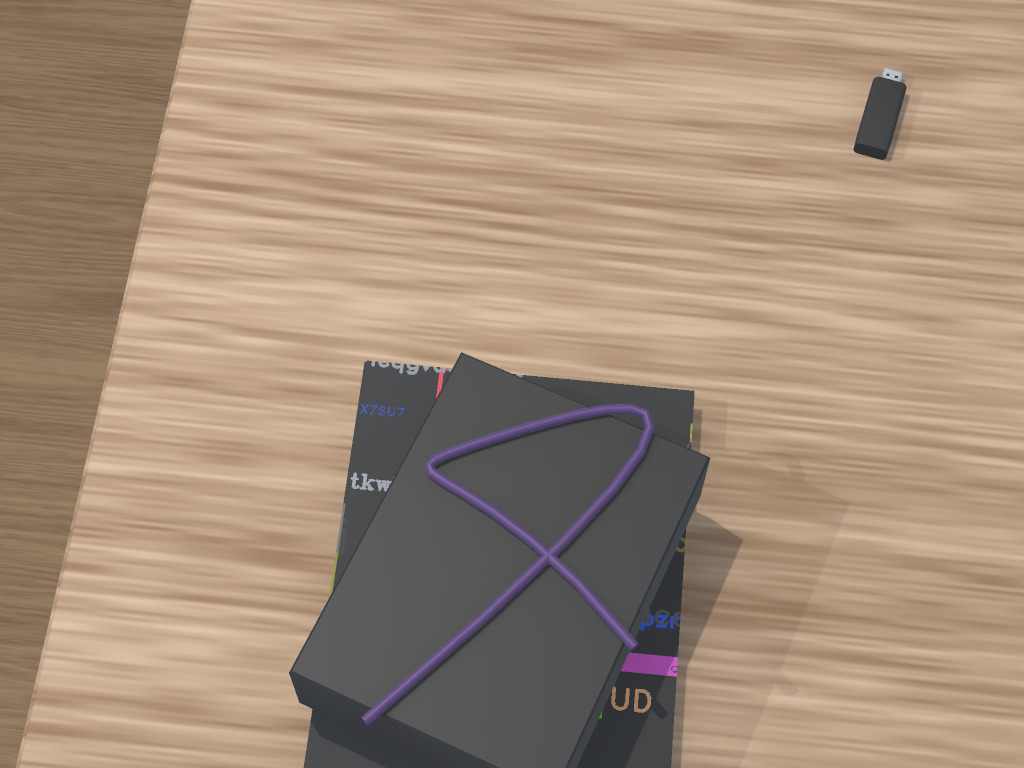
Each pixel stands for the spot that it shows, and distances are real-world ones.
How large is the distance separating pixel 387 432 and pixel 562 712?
0.137m

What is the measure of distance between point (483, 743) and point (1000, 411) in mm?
245

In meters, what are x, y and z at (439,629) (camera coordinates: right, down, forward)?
(-0.024, 0.081, 0.611)

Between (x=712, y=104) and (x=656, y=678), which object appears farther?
(x=712, y=104)

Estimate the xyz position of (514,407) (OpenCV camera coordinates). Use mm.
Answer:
(1, 8, 646)

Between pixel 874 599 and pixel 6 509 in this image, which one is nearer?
pixel 874 599

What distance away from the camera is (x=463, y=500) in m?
0.631

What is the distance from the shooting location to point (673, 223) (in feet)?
2.413

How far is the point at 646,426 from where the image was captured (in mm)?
640

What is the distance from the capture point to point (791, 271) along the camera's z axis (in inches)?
28.60

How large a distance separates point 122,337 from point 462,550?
17.7 centimetres

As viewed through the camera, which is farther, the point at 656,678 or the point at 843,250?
the point at 843,250

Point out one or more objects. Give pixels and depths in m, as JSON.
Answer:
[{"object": "box", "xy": [469, 559], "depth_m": 0.621}]

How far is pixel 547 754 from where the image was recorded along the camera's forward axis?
593mm

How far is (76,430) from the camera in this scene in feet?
4.893

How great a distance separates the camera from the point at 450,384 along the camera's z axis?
0.650 metres

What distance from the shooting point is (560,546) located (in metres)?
0.620

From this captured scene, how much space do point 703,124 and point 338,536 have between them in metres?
0.232
